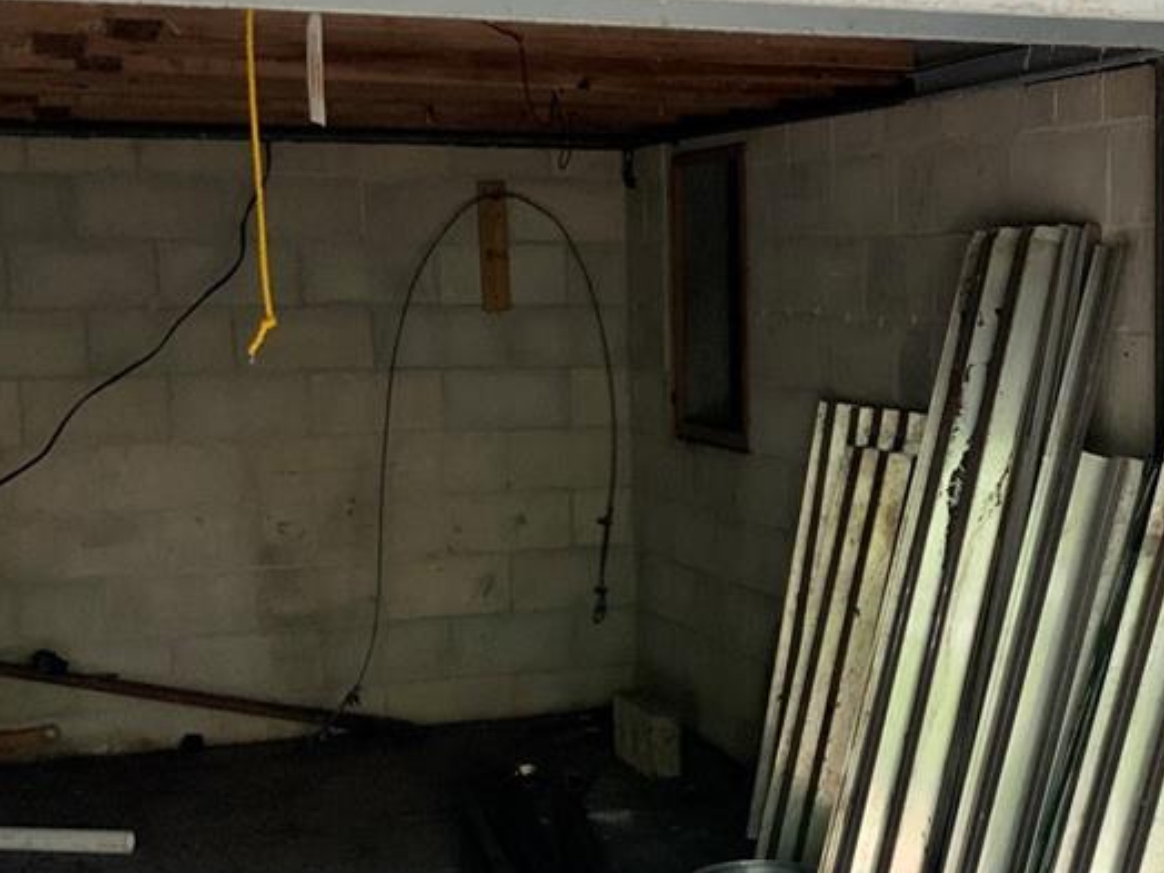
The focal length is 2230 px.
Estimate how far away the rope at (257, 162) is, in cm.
209.8
